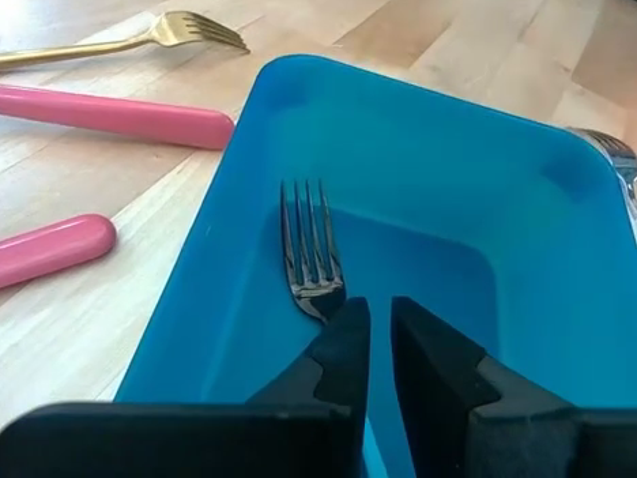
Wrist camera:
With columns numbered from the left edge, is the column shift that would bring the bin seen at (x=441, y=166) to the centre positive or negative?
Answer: negative
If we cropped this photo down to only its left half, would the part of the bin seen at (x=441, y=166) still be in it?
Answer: no
